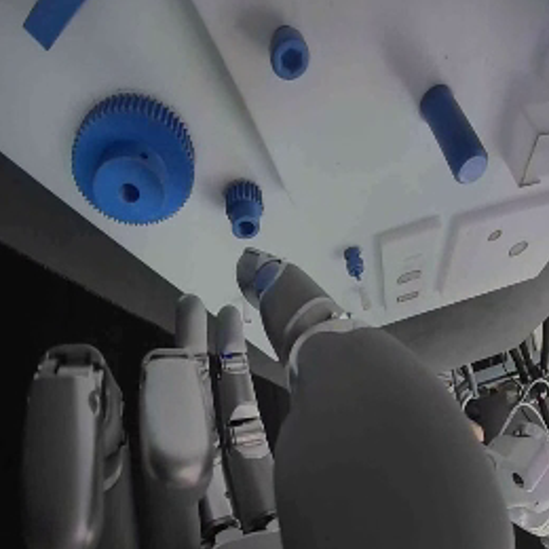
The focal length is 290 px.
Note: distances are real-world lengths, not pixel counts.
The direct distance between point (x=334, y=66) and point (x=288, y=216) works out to 3.4 inches.
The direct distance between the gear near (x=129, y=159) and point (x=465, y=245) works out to 9.4 inches.
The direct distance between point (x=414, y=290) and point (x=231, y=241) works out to 7.2 inches.
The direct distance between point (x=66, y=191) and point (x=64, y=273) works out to 2.8 inches.
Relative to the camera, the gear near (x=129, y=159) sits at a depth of 4.4 inches.
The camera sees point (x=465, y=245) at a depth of 8.2 inches.
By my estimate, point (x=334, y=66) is 4.0 inches from the camera.
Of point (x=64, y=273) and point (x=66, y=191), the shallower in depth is point (x=66, y=191).
